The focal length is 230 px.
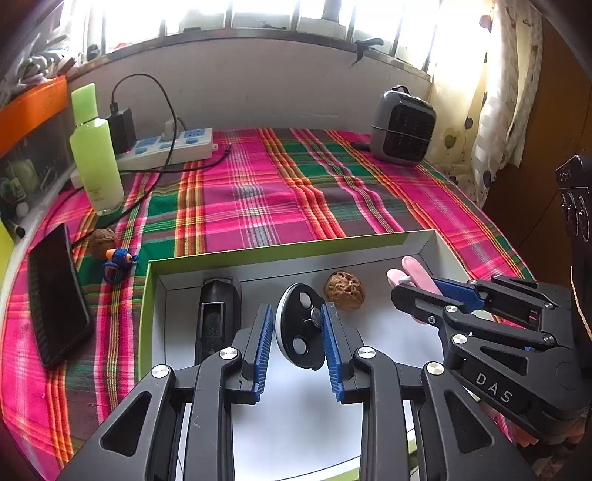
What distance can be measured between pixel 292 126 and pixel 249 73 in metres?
0.167

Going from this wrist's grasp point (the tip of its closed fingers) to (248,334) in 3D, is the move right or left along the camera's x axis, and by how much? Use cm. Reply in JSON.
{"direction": "left", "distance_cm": 2.0}

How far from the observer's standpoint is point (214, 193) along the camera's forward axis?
23.4 centimetres

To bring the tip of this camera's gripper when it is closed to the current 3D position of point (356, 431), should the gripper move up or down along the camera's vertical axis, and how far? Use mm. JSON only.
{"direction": "down", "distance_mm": 76}

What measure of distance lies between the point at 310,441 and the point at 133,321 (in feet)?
0.473

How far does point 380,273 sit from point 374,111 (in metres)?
0.518

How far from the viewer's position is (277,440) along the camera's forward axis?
98mm

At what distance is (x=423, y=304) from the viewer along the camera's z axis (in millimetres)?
118

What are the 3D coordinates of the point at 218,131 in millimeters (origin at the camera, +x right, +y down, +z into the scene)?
(-147, -229, 374)

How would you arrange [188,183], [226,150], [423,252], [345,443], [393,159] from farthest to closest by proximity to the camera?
[393,159] → [226,150] → [188,183] → [423,252] → [345,443]

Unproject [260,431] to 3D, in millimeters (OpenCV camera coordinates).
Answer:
(-20, 104, 101)

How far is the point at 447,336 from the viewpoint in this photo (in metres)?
0.084

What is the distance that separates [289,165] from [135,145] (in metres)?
0.256

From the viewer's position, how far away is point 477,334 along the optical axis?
0.077 meters

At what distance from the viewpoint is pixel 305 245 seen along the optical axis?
6.19 inches

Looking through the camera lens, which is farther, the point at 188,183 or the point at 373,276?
the point at 188,183

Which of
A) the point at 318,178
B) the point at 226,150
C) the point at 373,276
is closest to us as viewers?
the point at 373,276

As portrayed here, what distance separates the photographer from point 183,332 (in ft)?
0.439

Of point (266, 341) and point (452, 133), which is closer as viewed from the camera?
point (266, 341)

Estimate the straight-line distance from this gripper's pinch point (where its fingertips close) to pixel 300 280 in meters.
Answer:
0.045

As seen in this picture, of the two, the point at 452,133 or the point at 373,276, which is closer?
the point at 373,276

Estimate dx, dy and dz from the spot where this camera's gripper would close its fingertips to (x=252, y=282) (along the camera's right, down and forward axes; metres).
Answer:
(-0.032, -0.012, 0.037)

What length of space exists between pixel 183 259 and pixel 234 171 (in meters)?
0.170

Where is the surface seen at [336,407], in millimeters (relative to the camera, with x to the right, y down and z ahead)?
(25, 96, 115)

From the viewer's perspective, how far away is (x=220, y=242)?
0.191 meters

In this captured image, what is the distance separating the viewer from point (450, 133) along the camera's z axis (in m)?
0.491

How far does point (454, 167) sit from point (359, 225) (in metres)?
0.606
